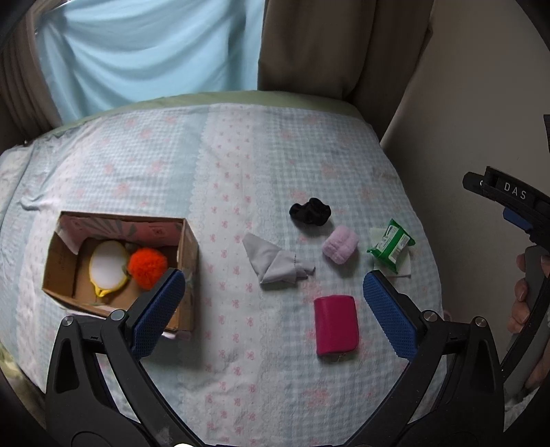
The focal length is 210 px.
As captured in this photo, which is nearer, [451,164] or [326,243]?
[326,243]

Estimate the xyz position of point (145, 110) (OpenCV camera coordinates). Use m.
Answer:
(-0.456, -0.352, 0.583)

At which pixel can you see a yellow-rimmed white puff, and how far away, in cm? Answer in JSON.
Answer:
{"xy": [108, 263], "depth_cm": 31.4}

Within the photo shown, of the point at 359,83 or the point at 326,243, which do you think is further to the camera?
the point at 359,83

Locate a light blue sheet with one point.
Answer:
(148, 47)

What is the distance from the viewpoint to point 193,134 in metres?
0.534

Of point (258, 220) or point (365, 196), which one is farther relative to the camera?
point (365, 196)

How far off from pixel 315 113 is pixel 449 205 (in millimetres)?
516

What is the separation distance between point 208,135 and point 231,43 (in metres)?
0.533

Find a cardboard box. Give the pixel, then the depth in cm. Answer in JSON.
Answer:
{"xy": [187, 248], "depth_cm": 30.1}

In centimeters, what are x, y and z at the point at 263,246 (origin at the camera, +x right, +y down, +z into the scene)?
(-2.2, 6.7, 39.0)

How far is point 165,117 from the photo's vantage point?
56.5 cm

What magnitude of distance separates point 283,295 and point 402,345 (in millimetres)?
301

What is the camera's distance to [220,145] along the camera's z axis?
0.513m

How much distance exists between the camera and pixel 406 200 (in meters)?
0.478

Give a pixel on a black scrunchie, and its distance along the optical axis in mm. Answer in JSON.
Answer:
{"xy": [310, 212], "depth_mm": 391}

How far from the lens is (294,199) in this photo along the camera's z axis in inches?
17.83

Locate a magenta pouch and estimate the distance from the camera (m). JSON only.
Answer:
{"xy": [336, 325], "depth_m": 0.286}

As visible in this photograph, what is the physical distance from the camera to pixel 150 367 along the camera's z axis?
24.3cm

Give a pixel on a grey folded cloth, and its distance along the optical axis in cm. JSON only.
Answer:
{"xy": [276, 261], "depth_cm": 37.3}

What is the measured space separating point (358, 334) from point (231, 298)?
223 mm

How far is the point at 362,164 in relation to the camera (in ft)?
1.726

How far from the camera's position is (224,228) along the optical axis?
406 mm
